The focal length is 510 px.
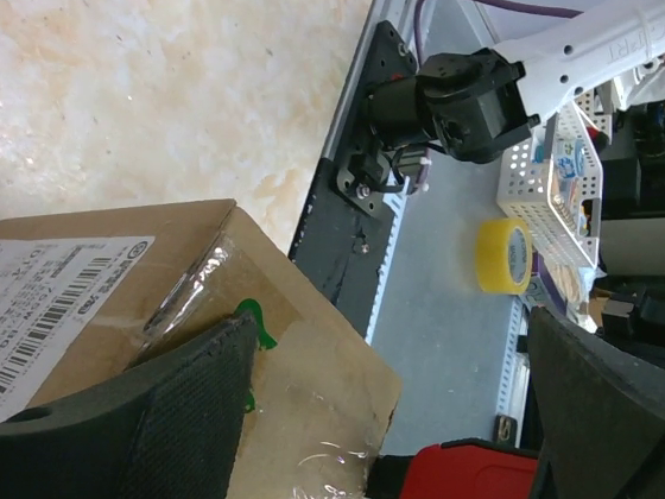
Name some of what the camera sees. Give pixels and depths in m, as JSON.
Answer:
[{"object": "white barcode label", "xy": [0, 324], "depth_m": 0.189}]

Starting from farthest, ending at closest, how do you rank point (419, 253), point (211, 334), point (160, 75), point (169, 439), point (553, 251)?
point (553, 251)
point (419, 253)
point (160, 75)
point (211, 334)
point (169, 439)

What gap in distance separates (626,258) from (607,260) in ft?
0.529

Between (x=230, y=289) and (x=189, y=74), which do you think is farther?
(x=189, y=74)

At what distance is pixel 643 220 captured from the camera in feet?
13.153

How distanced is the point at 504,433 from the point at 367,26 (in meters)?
0.588

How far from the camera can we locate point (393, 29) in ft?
1.739

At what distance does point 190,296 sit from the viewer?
0.475 feet

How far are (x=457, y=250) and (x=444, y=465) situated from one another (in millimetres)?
494

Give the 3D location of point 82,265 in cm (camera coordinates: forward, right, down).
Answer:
(18.6, -8.5, 0.6)

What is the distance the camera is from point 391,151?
19.91 inches

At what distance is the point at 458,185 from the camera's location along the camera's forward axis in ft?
2.139

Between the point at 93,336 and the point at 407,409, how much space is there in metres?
0.447

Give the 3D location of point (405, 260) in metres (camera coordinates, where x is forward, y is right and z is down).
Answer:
(0.550, 0.080, 0.012)

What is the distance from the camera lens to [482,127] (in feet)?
1.330

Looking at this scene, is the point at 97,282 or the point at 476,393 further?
the point at 476,393

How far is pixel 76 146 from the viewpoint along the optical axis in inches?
11.83

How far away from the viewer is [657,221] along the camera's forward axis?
396.0 cm
